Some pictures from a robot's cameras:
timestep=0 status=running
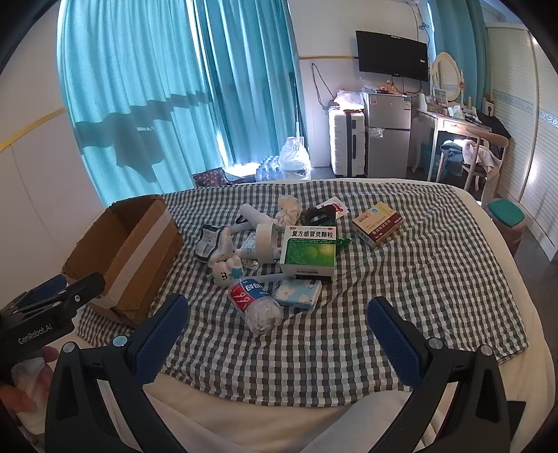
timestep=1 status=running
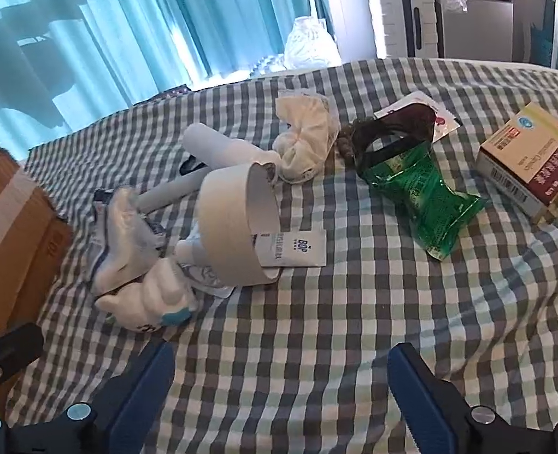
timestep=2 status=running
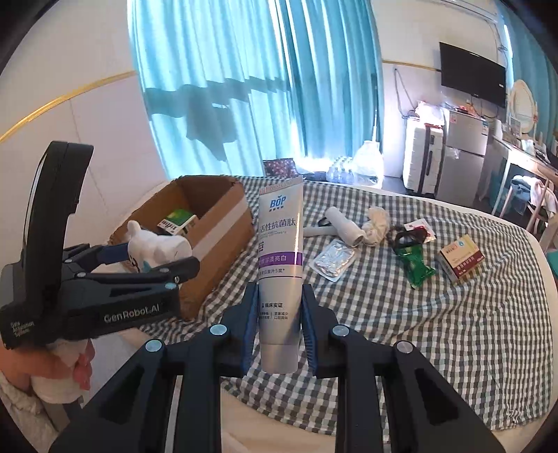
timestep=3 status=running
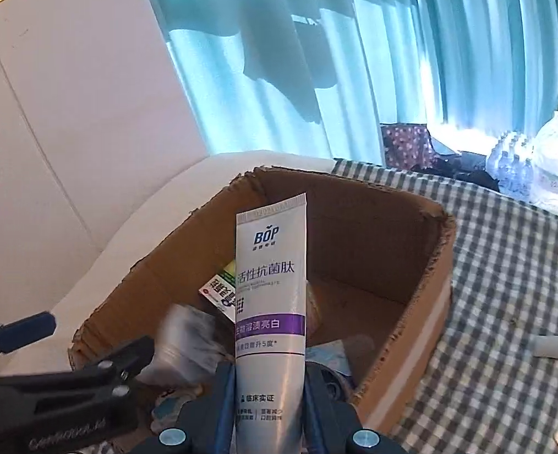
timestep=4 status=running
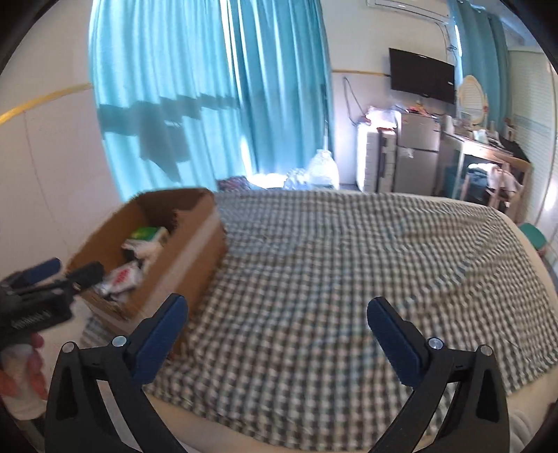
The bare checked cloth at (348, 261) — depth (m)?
0.394 m.
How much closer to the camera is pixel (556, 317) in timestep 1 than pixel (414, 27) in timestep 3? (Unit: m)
1.423 m.
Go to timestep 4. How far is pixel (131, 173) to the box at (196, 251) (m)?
0.852 m.
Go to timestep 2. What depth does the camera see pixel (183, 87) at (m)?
0.856 m.
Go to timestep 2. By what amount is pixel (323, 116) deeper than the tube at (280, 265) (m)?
1.833 m.
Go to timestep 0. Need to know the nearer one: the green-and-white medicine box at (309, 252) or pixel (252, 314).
Pixel (252, 314).
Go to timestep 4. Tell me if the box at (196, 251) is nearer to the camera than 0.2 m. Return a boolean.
False
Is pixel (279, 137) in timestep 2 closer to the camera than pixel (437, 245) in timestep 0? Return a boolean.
False
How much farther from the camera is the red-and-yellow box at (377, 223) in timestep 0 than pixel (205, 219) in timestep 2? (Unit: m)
0.079 m.
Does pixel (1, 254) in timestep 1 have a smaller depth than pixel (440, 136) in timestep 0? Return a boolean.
True
